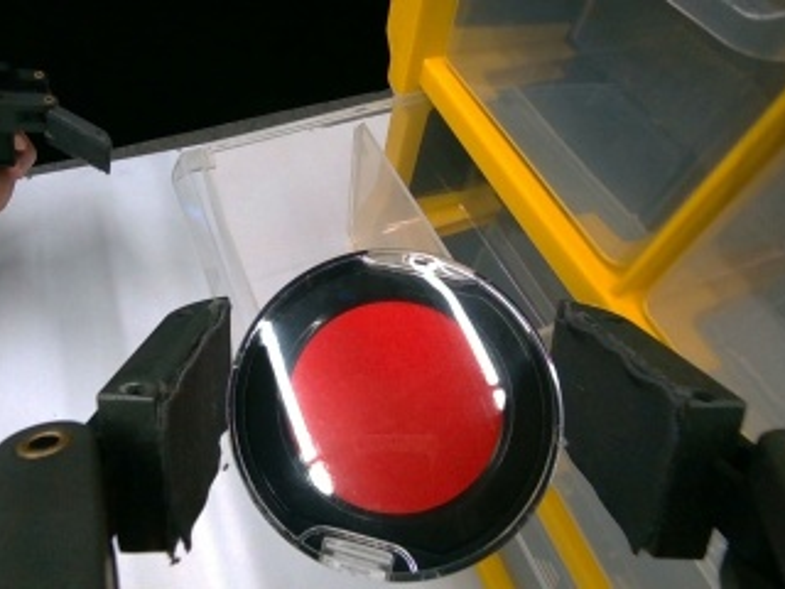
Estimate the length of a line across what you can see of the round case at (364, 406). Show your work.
Real size ≈ 5.0 cm
Endpoints: (234, 374), (556, 454)
Size in the image = √((556 − 234)² + (454 − 374)²) = 332 px
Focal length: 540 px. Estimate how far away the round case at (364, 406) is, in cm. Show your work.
Depth = focal length × real size ÷ size in the image = 540 × 5.0 ÷ 332 = 8.1 cm
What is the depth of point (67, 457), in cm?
6.1
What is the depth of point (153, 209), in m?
0.443
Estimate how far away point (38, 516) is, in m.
0.052
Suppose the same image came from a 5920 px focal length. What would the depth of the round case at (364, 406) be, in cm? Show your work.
Depth = focal length × real size ÷ size in the image = 5920 × 5.0 ÷ 332 = 89.2 cm
